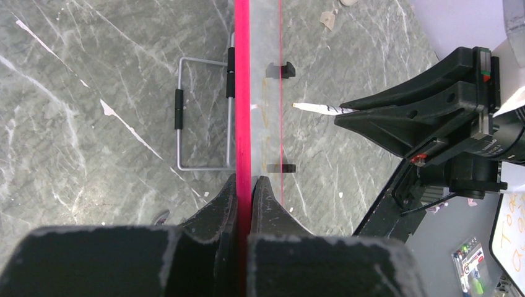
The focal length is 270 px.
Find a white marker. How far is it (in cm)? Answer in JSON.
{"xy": [325, 109], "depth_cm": 28.5}
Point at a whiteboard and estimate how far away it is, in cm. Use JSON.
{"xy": [507, 237], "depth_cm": 70.1}
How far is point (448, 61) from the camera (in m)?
0.21
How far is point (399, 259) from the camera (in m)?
0.03
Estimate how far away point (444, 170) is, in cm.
51.2
